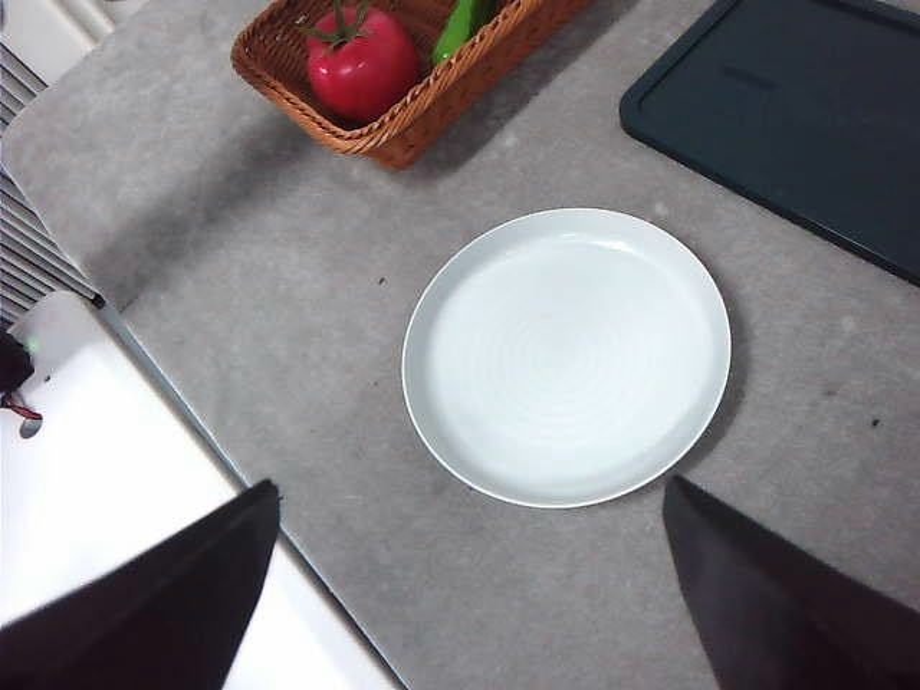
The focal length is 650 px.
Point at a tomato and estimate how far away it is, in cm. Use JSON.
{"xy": [362, 63], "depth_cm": 44.7}
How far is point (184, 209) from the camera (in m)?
0.538
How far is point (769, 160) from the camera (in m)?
0.393
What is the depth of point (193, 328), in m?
0.478
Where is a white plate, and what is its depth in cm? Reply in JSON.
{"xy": [567, 351], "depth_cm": 38.0}
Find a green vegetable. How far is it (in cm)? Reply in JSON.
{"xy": [457, 29], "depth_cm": 46.9}
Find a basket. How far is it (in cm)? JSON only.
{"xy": [269, 49], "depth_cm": 52.3}
